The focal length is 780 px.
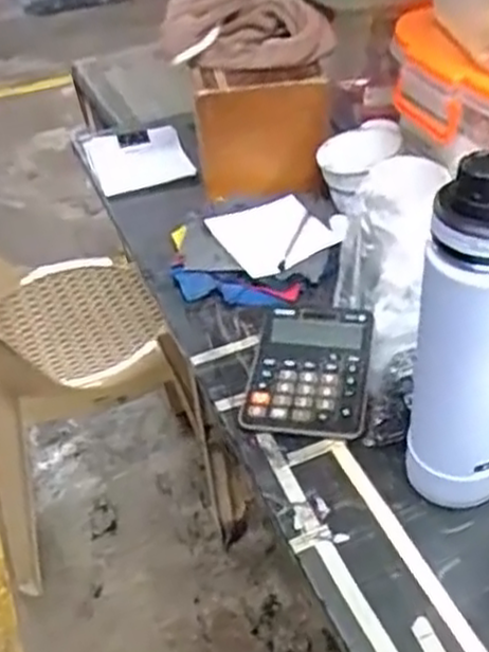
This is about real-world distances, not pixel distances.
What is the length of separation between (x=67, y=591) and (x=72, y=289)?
55.2cm

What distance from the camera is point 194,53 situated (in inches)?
33.23

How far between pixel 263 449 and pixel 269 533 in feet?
2.910

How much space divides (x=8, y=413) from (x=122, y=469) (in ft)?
1.523

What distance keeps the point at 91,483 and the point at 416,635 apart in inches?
49.91

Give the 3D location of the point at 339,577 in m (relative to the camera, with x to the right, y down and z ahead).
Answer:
(0.067, 0.178, 0.539)

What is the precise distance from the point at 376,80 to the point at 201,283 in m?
0.413

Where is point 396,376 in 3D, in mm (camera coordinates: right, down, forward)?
(124, 41, 627)

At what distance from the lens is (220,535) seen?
4.744 ft

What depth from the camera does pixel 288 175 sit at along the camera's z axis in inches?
34.70

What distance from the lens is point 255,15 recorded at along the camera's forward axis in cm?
82.3

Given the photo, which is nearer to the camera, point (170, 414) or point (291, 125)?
point (291, 125)

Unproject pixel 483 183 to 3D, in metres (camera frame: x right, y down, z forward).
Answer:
(0.130, -0.078, 0.420)

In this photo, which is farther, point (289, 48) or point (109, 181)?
point (109, 181)

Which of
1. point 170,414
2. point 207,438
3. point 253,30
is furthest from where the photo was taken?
point 170,414

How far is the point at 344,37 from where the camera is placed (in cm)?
94.4

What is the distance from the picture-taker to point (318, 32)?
0.818 m

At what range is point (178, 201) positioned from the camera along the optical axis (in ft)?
2.971

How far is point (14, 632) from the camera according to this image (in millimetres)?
1370

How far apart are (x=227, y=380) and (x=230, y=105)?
300 mm

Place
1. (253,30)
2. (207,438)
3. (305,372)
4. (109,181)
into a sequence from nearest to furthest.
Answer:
(305,372) < (253,30) < (109,181) < (207,438)

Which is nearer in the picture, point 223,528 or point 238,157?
point 238,157

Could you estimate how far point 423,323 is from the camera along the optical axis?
0.498 meters
